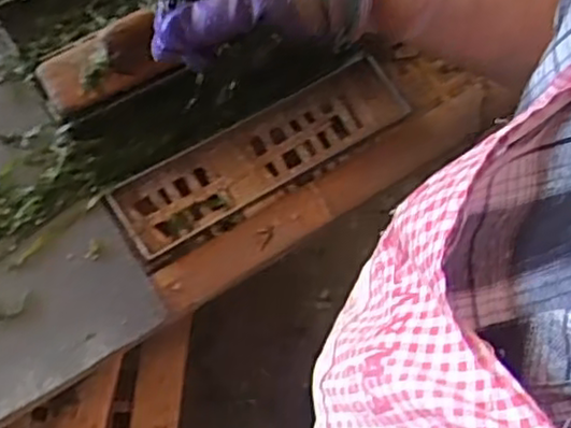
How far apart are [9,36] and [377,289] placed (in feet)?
1.26

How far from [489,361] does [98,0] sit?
1.596ft

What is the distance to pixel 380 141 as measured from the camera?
0.64 metres

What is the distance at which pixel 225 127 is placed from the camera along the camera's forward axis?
0.63 m

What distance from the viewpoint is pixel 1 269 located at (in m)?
0.55

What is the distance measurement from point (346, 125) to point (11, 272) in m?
0.28

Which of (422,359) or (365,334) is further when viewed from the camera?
(365,334)

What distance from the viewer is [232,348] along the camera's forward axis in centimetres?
149.9

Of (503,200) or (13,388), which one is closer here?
(503,200)

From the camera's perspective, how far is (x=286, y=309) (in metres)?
1.52

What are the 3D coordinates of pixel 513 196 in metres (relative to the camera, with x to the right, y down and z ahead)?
(0.097, -0.008, 0.333)

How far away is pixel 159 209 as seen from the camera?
60.1 cm

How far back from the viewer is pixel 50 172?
58.1cm

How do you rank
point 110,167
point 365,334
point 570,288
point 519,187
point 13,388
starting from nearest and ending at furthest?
point 570,288 → point 519,187 → point 365,334 → point 13,388 → point 110,167

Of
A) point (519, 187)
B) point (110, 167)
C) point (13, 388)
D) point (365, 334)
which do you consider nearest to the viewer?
point (519, 187)

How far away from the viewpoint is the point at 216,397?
147.3cm

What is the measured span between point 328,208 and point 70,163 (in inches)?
7.95

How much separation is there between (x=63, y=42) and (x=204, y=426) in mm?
988

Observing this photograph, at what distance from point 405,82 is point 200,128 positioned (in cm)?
18.0

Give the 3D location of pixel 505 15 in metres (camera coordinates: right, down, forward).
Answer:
(0.137, -0.123, 0.487)

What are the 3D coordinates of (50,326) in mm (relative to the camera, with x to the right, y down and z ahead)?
(-166, 79, 546)

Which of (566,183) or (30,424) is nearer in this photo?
(566,183)

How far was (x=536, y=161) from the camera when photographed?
32.4cm
